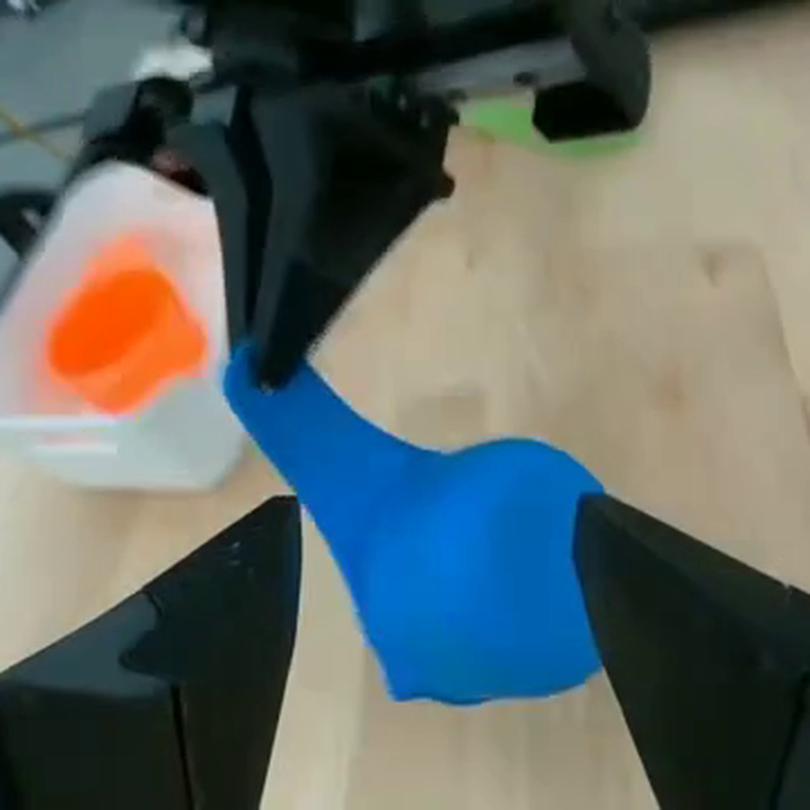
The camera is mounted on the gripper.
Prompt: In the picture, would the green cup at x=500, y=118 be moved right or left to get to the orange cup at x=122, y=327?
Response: Left

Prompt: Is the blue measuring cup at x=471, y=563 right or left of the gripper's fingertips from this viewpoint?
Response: Right

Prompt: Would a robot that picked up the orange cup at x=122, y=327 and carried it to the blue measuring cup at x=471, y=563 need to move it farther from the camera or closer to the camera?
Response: Closer

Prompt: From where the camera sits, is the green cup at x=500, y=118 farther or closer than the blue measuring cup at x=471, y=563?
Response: Farther

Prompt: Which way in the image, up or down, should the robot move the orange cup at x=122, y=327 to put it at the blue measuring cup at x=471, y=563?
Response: Down

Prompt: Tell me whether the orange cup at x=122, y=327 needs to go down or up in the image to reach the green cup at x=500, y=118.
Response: Up

